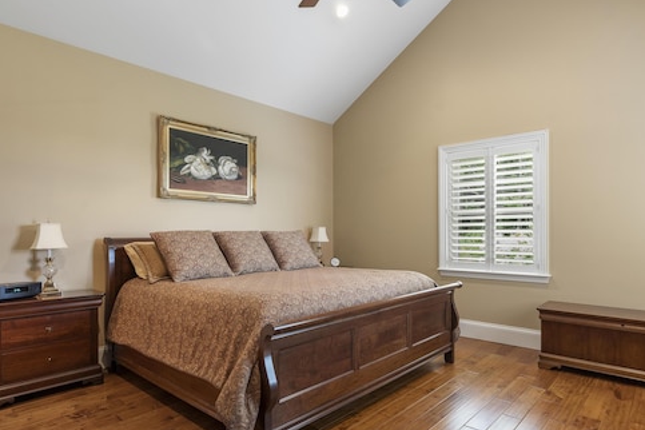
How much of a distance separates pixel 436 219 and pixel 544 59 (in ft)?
6.27

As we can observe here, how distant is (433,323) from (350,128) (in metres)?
3.07

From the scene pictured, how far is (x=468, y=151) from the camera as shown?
13.8ft

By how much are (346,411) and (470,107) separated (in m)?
3.33

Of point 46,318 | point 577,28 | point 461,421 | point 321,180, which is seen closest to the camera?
point 461,421

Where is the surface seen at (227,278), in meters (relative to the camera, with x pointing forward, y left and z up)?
(3.21, 0.75, -0.52)

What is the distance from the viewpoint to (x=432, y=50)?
458 centimetres

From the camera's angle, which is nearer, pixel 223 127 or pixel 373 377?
pixel 373 377

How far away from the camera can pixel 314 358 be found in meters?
2.20

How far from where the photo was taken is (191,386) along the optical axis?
2419 millimetres

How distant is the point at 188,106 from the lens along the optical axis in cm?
412

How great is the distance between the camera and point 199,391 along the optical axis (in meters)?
2.35

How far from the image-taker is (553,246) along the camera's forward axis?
3.62 m

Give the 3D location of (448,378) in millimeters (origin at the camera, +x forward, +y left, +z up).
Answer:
(3032, -1015, -1318)

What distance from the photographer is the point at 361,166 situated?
5224mm

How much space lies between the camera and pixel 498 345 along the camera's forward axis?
12.6 ft

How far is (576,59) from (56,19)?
4.36 m

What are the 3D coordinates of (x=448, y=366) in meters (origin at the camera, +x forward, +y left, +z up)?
(3.31, -1.11, -1.33)

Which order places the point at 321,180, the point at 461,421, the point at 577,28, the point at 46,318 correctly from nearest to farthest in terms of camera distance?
the point at 461,421 → the point at 46,318 → the point at 577,28 → the point at 321,180

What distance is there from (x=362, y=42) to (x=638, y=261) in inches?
138

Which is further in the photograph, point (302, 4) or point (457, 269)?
point (457, 269)

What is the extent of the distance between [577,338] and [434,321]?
46.8 inches
